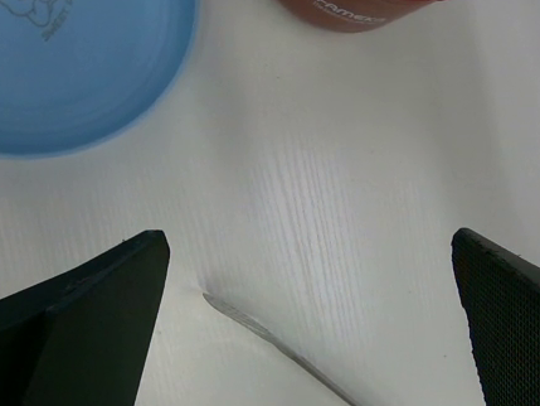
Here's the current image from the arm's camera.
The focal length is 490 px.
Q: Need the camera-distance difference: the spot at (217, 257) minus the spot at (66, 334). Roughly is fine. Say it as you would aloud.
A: two hundred forty-nine millimetres
